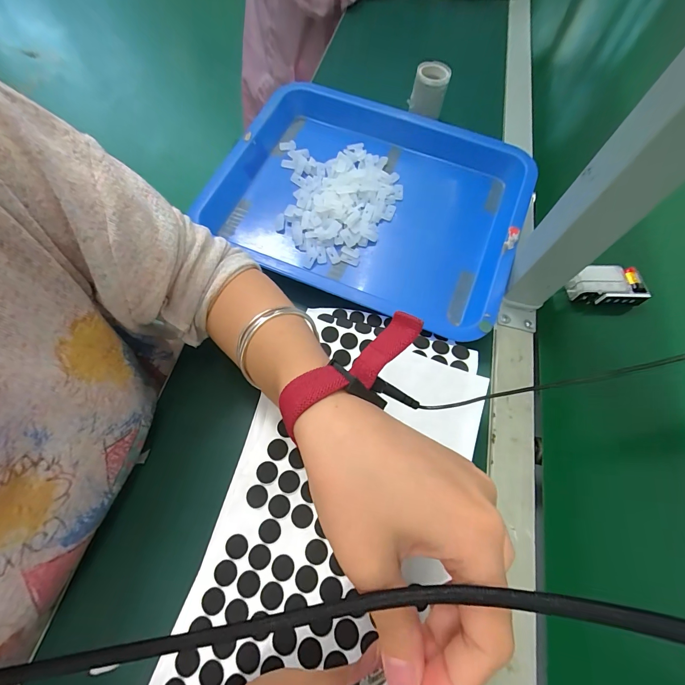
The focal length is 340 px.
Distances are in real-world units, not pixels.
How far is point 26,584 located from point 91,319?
0.516 feet

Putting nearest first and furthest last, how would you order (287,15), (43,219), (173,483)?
1. (43,219)
2. (173,483)
3. (287,15)

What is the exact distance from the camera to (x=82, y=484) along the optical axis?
0.217m

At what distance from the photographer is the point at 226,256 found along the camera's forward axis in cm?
26.0

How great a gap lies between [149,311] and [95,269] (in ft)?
0.139

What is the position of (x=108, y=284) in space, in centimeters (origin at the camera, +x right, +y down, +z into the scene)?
(-13.9, -3.5, 20.1)

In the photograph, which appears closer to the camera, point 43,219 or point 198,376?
point 43,219

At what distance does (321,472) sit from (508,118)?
4.233ft

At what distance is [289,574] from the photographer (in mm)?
221

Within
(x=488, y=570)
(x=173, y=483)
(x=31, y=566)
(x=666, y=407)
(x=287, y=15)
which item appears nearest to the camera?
(x=488, y=570)

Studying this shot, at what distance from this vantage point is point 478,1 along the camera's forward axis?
0.688 meters

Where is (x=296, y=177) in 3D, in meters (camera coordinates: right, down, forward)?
(-0.055, -0.196, 0.402)

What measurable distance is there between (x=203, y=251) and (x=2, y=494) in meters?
0.180

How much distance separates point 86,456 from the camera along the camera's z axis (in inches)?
8.49

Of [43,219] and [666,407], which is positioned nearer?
[43,219]

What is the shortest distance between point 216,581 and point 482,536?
190mm

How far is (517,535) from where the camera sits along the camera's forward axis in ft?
0.885

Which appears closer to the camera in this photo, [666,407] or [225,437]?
[225,437]

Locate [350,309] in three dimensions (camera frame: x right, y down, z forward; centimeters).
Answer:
(0.8, -3.3, 33.0)

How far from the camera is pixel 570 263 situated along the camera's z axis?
0.288 m

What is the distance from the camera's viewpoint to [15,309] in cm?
16.9

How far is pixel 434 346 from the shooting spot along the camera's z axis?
284 mm

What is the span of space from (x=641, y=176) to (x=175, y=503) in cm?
39.6
